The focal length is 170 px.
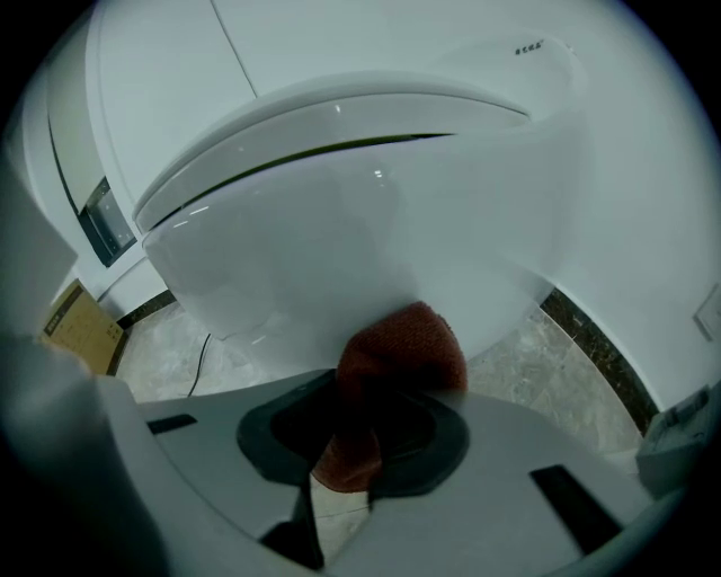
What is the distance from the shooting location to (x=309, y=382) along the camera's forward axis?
0.255 feet

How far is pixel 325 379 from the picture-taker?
0.275 feet

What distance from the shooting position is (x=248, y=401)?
2.06 inches

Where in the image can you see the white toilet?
(337, 203)

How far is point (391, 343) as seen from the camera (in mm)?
92

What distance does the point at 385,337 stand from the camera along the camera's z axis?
3.64 inches

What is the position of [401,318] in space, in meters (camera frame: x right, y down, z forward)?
(0.024, 0.018, 0.093)

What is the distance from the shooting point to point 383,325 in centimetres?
9.4

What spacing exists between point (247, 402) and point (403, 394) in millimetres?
65

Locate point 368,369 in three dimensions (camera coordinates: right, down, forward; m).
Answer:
(0.005, 0.047, 0.091)

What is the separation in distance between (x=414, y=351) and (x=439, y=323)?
0.82 inches

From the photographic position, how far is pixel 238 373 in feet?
1.347

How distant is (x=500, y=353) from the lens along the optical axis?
13.75 inches

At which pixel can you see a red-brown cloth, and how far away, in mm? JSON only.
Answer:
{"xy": [404, 349], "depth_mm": 90}

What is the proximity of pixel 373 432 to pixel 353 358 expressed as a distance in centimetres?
5.3
